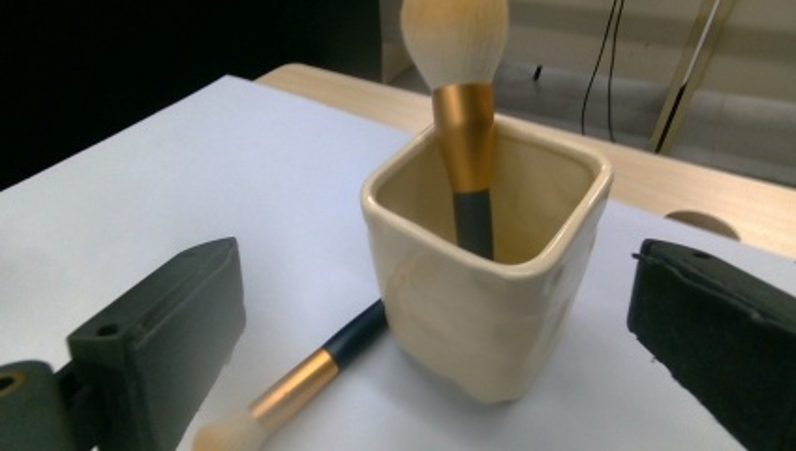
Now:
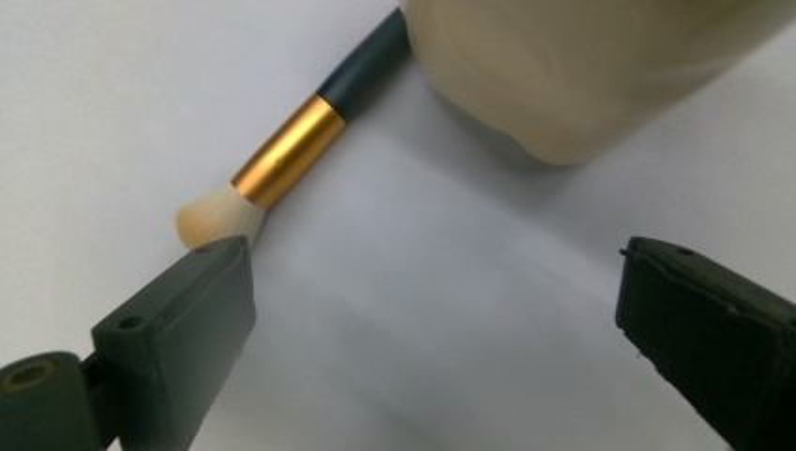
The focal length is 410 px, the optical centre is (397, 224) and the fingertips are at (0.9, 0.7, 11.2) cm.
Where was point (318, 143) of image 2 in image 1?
[317, 383]
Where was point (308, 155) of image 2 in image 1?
[309, 391]
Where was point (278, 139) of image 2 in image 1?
[289, 378]
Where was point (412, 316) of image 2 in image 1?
out of view
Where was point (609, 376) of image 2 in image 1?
out of view
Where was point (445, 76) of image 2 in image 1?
[407, 337]
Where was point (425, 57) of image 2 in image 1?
[395, 327]
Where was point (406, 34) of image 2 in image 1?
[384, 314]
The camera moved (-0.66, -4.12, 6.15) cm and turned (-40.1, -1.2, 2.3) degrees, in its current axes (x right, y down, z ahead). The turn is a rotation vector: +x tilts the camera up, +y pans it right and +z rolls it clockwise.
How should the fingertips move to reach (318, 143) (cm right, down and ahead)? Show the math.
Match in image 1: (317, 383)
Lens distortion: small
Corrected for the turn = (317, 383) rotated by (40.1, 1.2, -2.3) degrees = (328, 87)
Parallax in y = 87 − 143 = -56 px
Pixels from centre = 87 − 224 = -137 px
Depth = (focal length × move down − pixels from centre × move ahead) ÷ parallax = (410 × (-4.12) − (-137) × 6.15) ÷ (-56) = (-1689.2 − (-842.55)) ÷ (-56) = -846.65 ÷ (-56) = 15.1 cm
Right of the camera = (x − centre x) × depth ÷ focal length = (318 − 397) × 15.1 ÷ 410 = -2.9 cm
Down from the camera = (y − centre y) × depth ÷ focal length = (143 − 224) × 15.1 ÷ 410 = -3.0 cm
From the fingertips = (right, down, depth) − fingertips = (-2.9, -3.0, 15.1) − (0.9, 0.7, 11.2) = (-3.8, -3.7, 3.9) cm
Between the fingers? no
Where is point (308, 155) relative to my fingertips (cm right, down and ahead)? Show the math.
Match in image 1: (309, 391)
Lens distortion: small
Corrected for the turn = (309, 391) rotated by (40.1, 1.2, -2.3) degrees = (321, 94)
Parallax in y = 94 − 155 = -61 px
Pixels from centre = 94 − 224 = -130 px
Depth = (focal length × move down − pixels from centre × move ahead) ÷ parallax = (410 × (-4.12) − (-130) × 6.15) ÷ (-61) = (-1689.2 − (-799.5)) ÷ (-61) = -889.7 ÷ (-61) = 14.6 cm
Right of the camera = (x − centre x) × depth ÷ focal length = (308 − 397) × 14.6 ÷ 410 = -3.2 cm
Down from the camera = (y − centre y) × depth ÷ focal length = (155 − 224) × 14.6 ÷ 410 = -2.5 cm
From the fingertips = (right, down, depth) − fingertips = (-3.2, -2.5, 14.6) − (0.9, 0.7, 11.2) = (-4.1, -3.2, 3.4) cm
Between the fingers? no
